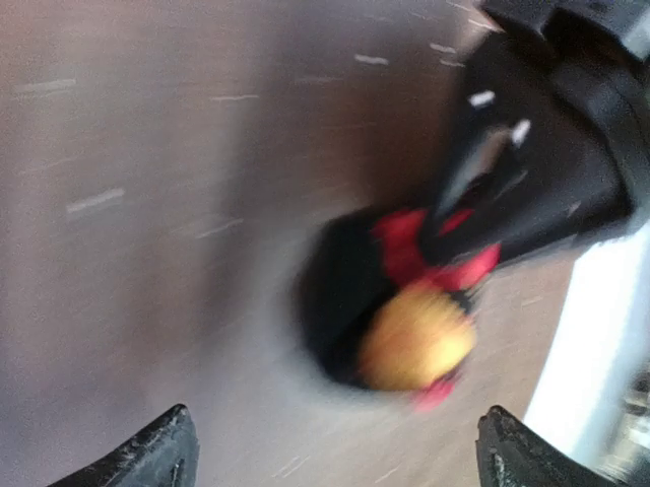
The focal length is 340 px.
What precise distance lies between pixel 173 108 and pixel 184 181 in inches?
1.07

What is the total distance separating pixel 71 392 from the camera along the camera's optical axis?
0.10 metres

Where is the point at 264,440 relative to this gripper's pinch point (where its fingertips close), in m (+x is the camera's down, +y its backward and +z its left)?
(0.033, -0.046, 0.033)

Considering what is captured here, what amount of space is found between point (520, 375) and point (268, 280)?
180 mm

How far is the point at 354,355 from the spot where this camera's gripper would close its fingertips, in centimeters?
5.3

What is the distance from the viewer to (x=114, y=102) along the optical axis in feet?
0.32

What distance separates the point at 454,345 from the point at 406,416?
0.07 meters

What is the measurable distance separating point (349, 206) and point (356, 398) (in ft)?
0.29

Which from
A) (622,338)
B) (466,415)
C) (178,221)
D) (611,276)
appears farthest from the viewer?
(622,338)

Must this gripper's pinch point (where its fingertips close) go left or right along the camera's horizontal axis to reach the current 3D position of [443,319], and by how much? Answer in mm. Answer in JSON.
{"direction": "right", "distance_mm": 38}

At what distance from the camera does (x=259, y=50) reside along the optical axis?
0.11m

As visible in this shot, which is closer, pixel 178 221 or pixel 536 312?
pixel 178 221

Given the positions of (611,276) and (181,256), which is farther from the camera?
(611,276)

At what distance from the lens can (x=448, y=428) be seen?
180 mm

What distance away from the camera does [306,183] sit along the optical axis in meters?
0.13

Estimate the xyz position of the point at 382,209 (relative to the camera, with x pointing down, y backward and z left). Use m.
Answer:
(-0.018, -0.140, -0.020)

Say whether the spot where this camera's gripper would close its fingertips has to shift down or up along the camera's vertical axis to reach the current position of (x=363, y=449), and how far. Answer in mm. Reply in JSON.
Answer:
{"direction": "down", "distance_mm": 50}

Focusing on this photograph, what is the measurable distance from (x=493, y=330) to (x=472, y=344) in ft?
0.05

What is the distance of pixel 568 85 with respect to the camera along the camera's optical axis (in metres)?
0.06

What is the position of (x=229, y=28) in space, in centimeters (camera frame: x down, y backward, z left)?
(-8.5, -10.6, 3.9)

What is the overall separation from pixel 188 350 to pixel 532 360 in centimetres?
21.0

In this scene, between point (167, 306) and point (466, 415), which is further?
point (466, 415)

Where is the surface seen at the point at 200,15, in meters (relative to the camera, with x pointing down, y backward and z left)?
(-0.090, -0.101, 0.050)

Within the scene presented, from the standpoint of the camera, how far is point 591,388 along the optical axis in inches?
9.76

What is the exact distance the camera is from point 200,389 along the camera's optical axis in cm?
12.5

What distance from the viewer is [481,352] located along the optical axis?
177 mm

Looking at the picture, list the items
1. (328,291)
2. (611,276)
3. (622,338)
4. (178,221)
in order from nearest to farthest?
(178,221) → (328,291) → (611,276) → (622,338)
